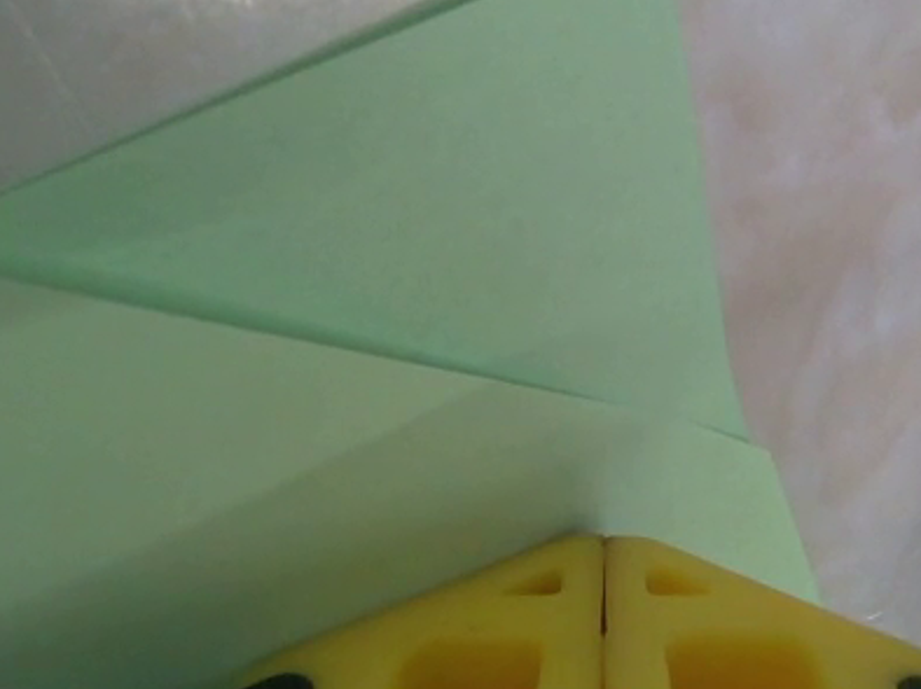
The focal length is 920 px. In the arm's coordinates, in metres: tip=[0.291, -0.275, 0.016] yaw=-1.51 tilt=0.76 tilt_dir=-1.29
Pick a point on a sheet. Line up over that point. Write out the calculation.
Sheet: pixel (335, 286)
Spot straight below the gripper: (593, 573)
Gap right in the picture ≈ -0.026 m
Gap up in the picture ≈ 0.038 m
Picture right, in the arm's axes = (cos(yaw), sin(yaw)) = (cos(-1.51), sin(-1.51)) = (0.061, -0.998)
Picture up, in the arm's axes = (-sin(yaw), cos(yaw)) = (0.998, 0.061)
Move = gap right * picture right + gap up * picture up = -0.026 * (0.061, -0.998) + 0.038 * (0.998, 0.061) = (0.036, 0.028) m
Target = tip + move = (0.291, -0.275) + (0.036, 0.028) = (0.327, -0.247) m
Distance to move = sqrt(0.036^2 + 0.028^2) = 0.046 m
Lined up to begin with (within 0.02 m)? 0.046 >= 0.02, so no
